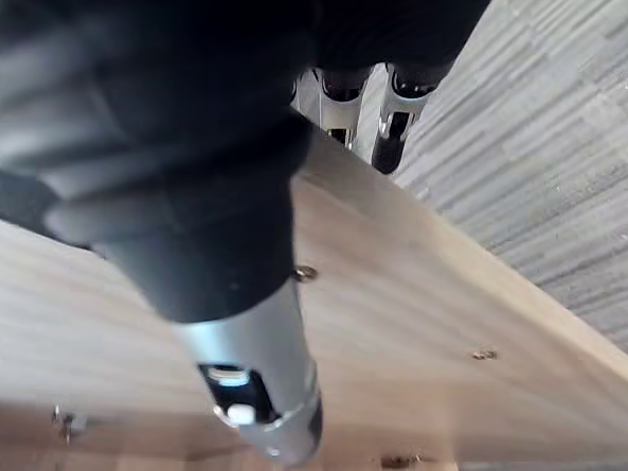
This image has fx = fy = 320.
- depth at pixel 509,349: 14.0 cm
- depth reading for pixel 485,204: 90.5 cm
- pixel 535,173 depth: 83.6 cm
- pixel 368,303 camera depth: 11.8 cm
